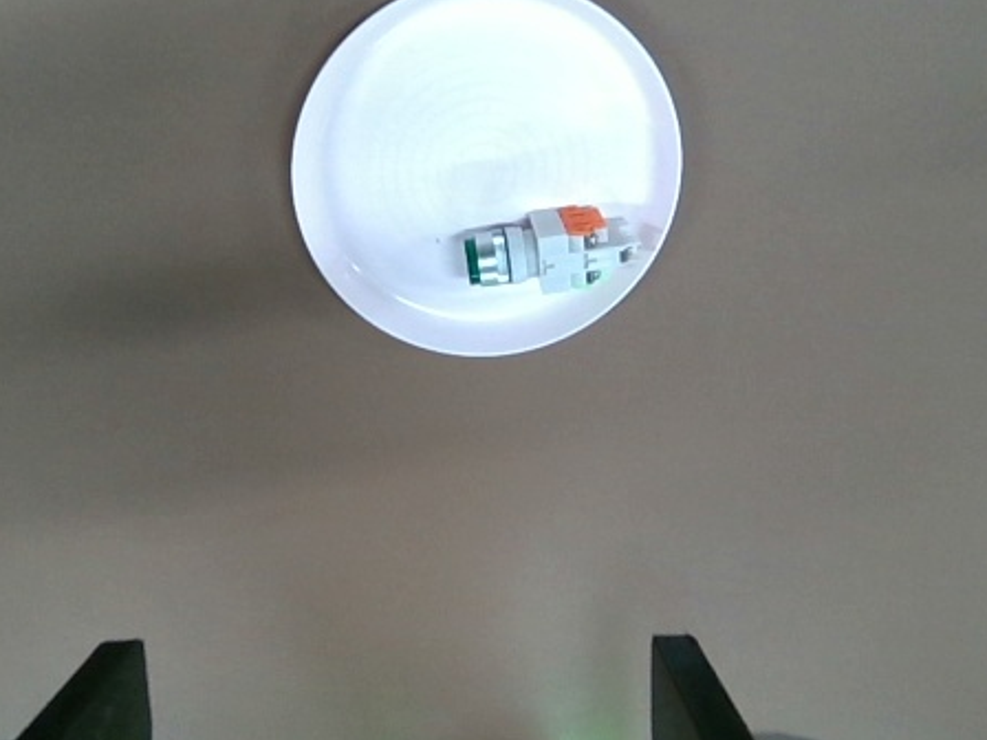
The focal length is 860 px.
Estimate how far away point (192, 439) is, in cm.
48.1
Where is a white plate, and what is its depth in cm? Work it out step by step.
Location: (487, 98)
Endpoints: (294, 166), (681, 166)
Apparent size = 681 - 294 = 387 px
Physical size ≈ 18.5 cm
Depth = focal length × physical size / apparent size = 860 × 18.5 / 387 = 41.1 cm
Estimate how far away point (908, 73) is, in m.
0.41
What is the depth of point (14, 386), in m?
0.46
